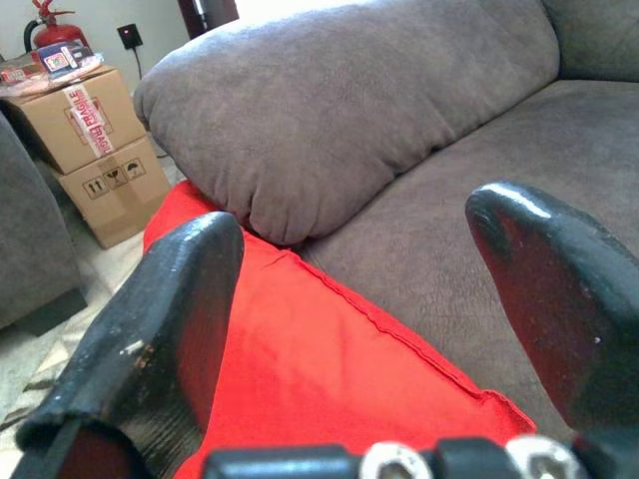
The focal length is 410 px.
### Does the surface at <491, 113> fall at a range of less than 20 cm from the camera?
no

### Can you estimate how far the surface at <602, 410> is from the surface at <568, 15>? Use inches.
26.0 in

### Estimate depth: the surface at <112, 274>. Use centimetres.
103.0 cm

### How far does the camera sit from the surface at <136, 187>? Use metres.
1.084 m

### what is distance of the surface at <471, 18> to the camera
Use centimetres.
50.0 cm

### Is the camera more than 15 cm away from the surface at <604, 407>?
no

